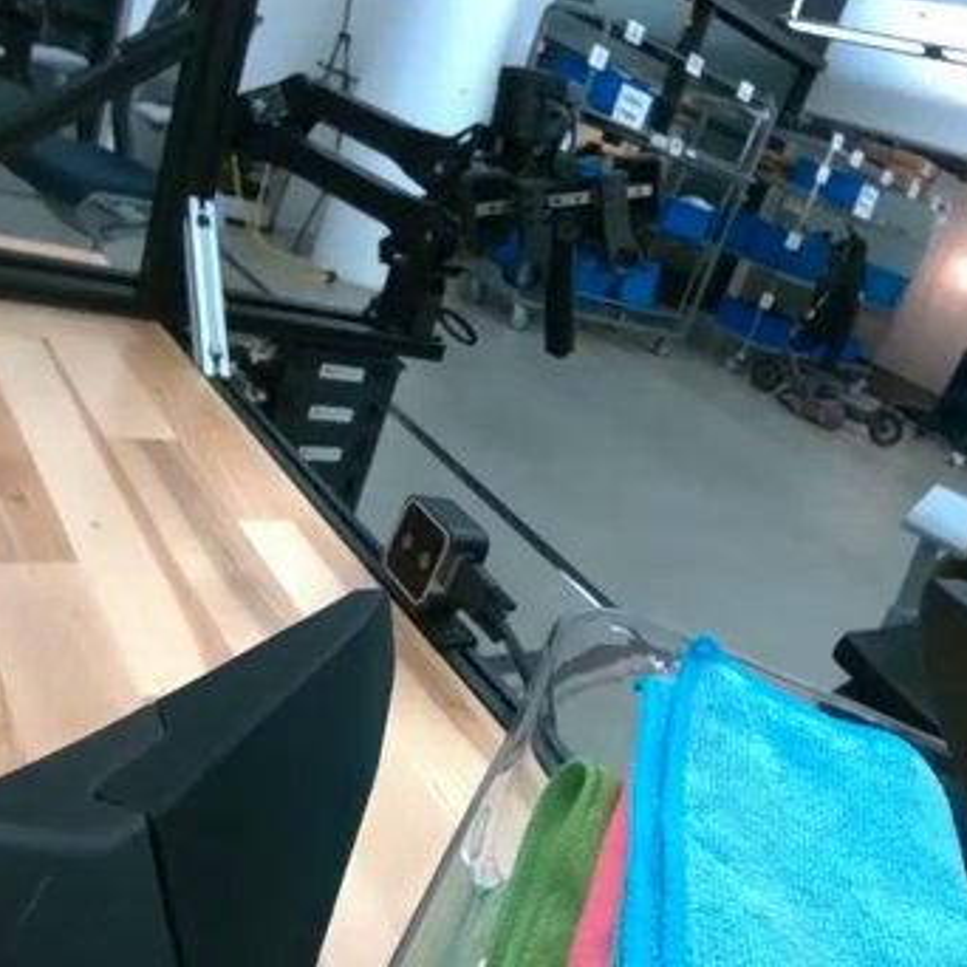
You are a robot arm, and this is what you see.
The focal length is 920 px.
Query: The towel at (795,852): how far in front of the fingers, along the direction the hand points (centimetres)?
Result: 9.1 cm
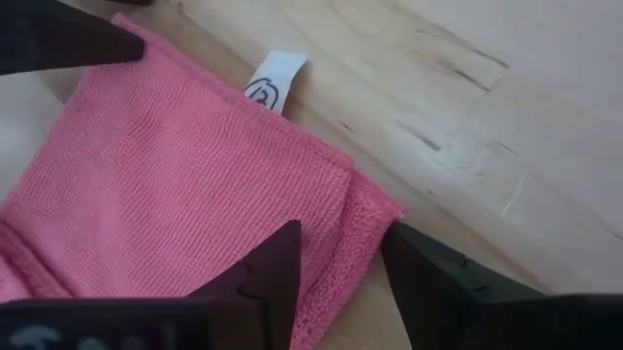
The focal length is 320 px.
Query: The pink towel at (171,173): how far in front of the fingers, along the direction the hand points (centimetres)?
Result: 2.5 cm
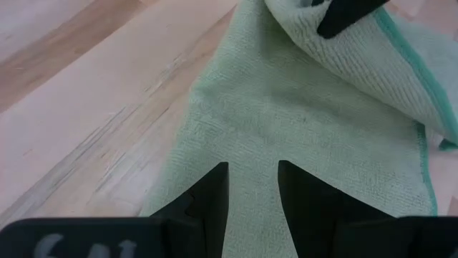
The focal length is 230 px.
Query: The light green microfiber towel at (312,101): how far in front of the fingers, along the direction the hand points (centimetres)?
Result: 6.5 cm
